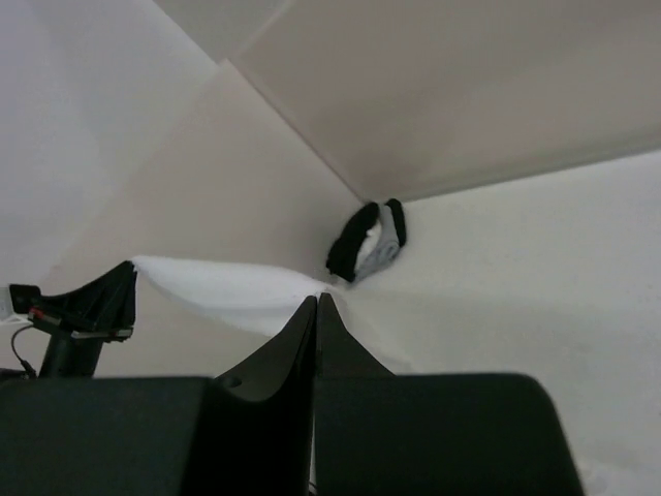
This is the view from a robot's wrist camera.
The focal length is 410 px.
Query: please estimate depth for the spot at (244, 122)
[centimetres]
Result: 102.2 centimetres
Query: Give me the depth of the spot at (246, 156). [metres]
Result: 1.020 metres
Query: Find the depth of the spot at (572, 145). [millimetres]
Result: 763 millimetres
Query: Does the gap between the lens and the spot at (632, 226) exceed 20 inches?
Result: Yes
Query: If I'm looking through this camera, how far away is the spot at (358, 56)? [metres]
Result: 0.811 metres
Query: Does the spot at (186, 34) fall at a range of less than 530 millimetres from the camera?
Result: No
